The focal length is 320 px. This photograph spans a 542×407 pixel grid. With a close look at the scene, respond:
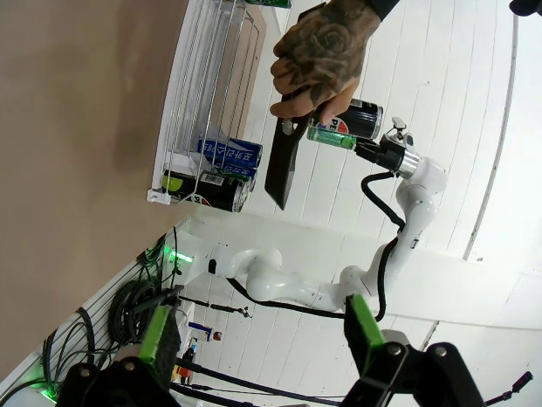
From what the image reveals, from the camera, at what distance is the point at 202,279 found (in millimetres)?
2377

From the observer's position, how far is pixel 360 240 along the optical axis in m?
2.160

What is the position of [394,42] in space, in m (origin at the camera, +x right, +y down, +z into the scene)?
(0.848, -1.107, 1.866)

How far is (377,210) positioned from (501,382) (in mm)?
2625

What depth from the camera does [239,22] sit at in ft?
2.294

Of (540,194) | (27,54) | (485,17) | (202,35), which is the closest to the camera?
(27,54)

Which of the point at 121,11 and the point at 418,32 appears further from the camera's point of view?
the point at 418,32

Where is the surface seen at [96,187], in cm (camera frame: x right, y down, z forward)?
(-20.6, -2.0, 33.6)

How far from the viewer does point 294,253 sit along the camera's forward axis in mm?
2215

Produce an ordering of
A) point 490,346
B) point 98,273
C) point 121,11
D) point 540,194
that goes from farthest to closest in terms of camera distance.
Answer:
point 490,346 → point 540,194 → point 98,273 → point 121,11

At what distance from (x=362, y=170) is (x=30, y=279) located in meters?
2.050

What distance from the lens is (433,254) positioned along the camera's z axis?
2.128m

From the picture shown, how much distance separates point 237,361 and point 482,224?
7.649 ft

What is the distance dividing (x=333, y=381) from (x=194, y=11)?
288.1 cm

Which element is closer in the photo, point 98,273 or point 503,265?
point 98,273

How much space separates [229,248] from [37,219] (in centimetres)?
84.5

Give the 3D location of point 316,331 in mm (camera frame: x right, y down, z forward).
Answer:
(365, 1024, 2383)

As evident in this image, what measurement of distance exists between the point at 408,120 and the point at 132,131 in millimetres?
2010

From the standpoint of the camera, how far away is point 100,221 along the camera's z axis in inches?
14.18

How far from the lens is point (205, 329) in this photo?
1.207m

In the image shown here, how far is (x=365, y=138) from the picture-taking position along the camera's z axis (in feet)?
2.778

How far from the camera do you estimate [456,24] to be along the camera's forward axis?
1765 mm
